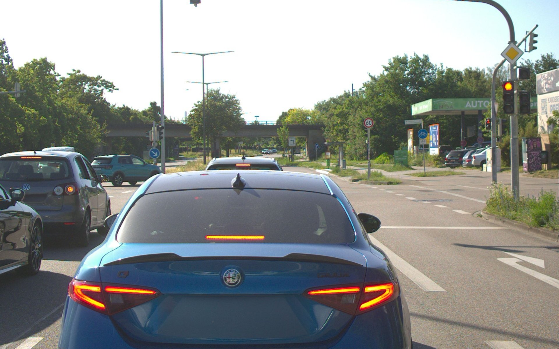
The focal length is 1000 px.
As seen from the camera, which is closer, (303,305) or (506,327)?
(303,305)

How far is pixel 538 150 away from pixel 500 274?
4397cm

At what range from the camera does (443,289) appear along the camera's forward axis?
11563 mm

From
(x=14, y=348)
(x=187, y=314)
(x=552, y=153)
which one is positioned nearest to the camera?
(x=187, y=314)

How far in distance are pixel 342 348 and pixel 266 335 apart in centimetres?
36

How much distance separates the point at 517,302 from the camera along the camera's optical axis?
10643 mm

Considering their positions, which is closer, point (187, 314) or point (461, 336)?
point (187, 314)

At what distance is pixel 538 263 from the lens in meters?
14.6

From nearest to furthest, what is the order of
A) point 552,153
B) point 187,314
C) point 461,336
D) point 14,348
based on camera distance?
1. point 187,314
2. point 14,348
3. point 461,336
4. point 552,153

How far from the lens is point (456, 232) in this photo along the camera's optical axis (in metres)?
20.1

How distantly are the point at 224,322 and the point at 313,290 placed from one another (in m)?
0.43

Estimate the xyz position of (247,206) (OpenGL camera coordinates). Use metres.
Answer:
(-0.15, -0.18, -5.01)

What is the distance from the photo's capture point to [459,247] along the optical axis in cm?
1685

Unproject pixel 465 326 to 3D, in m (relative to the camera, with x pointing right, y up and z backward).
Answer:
(1.71, -1.40, -9.05)

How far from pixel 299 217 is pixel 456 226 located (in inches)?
669

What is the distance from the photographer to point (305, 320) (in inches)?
181

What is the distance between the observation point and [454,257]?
15.3 m

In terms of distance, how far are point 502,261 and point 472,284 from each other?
299 cm

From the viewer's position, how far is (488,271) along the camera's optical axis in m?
13.4

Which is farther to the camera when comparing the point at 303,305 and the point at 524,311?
the point at 524,311

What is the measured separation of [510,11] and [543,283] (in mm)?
13701

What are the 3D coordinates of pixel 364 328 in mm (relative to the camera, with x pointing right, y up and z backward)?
(402, -726, -4637)

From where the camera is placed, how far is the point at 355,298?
469cm
